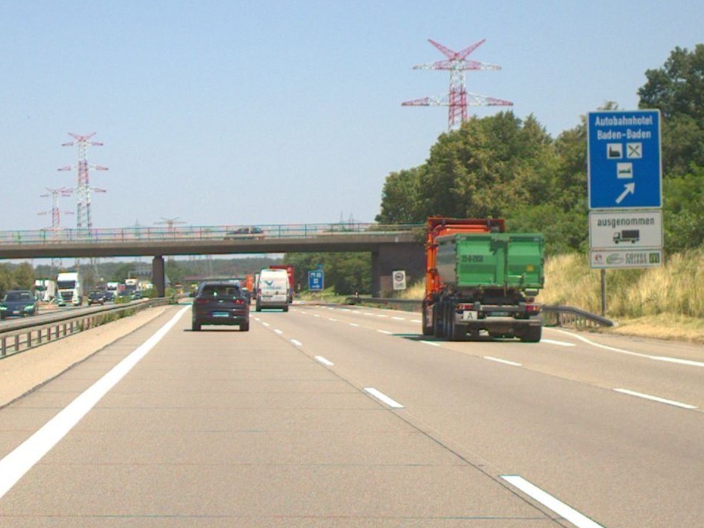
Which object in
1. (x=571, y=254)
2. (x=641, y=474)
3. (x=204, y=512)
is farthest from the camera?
(x=571, y=254)

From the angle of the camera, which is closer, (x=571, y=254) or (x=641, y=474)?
(x=641, y=474)

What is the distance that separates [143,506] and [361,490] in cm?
226

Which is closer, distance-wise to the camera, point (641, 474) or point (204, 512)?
point (204, 512)

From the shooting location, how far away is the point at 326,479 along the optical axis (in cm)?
1955

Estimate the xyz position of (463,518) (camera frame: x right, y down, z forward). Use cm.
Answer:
(73, 167, 1661)

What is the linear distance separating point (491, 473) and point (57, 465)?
3581mm

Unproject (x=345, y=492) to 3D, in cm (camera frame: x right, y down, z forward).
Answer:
(-5, 166, 1843)

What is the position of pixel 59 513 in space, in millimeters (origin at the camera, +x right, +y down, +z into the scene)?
(-1933, 1643, 16610)

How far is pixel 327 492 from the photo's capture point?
18.4m

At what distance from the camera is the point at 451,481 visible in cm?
1983

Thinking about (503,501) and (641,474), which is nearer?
(503,501)

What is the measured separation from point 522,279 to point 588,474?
169 ft

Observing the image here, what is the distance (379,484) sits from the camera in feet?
63.5

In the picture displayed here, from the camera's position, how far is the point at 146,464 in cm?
2089

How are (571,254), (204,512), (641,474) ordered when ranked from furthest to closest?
(571,254), (641,474), (204,512)

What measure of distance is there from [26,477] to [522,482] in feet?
12.7

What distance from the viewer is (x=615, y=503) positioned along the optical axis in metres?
17.9

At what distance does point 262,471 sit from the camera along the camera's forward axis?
807 inches

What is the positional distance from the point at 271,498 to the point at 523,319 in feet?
177

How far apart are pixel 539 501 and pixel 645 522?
174cm

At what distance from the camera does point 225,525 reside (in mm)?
15864

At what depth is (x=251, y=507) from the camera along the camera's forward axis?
1733 cm
